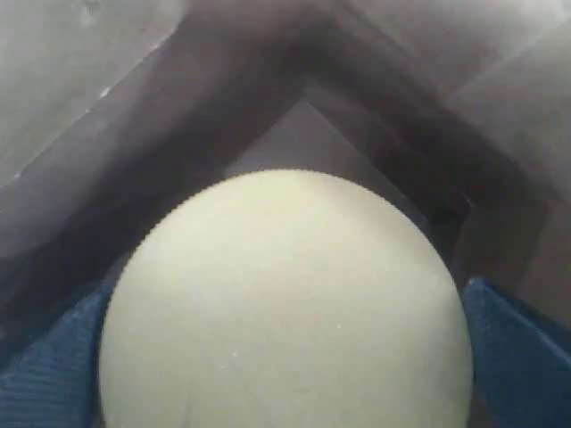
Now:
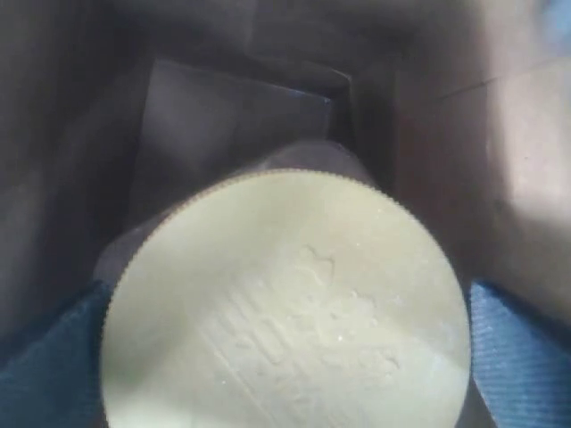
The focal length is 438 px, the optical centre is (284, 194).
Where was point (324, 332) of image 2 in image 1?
out of view
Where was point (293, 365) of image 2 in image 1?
out of view
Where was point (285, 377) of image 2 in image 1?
out of view
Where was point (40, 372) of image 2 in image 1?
on the gripper
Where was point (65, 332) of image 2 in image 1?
on the gripper
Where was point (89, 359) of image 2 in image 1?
on the gripper
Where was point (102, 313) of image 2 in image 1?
on the gripper
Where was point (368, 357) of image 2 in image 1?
out of view
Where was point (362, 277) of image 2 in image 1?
out of view
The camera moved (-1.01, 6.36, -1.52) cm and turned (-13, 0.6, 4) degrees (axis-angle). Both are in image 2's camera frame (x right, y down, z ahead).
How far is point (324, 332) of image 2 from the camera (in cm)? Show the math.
In image 1: out of view, so can't triangulate
Estimated depth ≈ 10.0 cm
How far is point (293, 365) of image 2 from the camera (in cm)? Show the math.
In image 1: out of view, so can't triangulate
Estimated depth ≈ 9.9 cm
